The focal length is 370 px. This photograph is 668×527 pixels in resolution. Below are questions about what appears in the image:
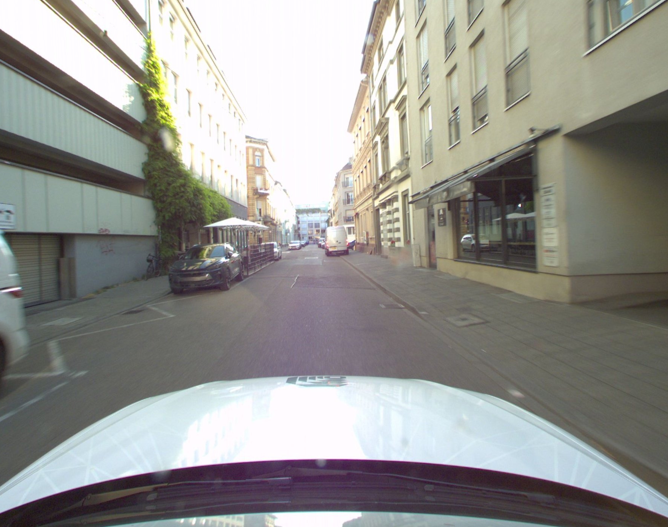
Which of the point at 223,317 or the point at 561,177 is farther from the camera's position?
the point at 223,317

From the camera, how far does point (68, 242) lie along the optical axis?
10597 millimetres

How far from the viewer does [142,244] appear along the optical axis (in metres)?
15.0

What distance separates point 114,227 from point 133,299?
10.6ft

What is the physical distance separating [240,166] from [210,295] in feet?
89.0

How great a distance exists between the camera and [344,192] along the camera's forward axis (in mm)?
55490

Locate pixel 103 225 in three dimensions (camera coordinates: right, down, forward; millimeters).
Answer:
(-7842, -1264, 11876)

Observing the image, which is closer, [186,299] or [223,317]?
[223,317]

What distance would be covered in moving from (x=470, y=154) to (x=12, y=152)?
45.4ft

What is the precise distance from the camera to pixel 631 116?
223 inches

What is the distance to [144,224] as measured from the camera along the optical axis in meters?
14.9

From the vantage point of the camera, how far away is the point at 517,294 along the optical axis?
8.51 metres

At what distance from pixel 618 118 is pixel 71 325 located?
418 inches

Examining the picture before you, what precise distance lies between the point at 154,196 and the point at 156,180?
0.70 meters

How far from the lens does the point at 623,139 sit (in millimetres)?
6707

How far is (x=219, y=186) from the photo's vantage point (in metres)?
28.2

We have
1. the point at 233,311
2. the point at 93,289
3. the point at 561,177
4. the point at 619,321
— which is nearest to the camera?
the point at 619,321

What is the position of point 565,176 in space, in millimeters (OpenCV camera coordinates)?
(4110, -1545, 6743)

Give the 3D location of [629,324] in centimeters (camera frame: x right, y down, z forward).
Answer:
(415, 82, 553)

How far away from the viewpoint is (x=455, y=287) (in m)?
10.1

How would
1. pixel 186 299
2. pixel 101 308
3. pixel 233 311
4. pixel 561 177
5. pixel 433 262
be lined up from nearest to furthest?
pixel 561 177 < pixel 233 311 < pixel 101 308 < pixel 186 299 < pixel 433 262

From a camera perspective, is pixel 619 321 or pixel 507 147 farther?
pixel 507 147

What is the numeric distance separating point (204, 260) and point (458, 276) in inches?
322
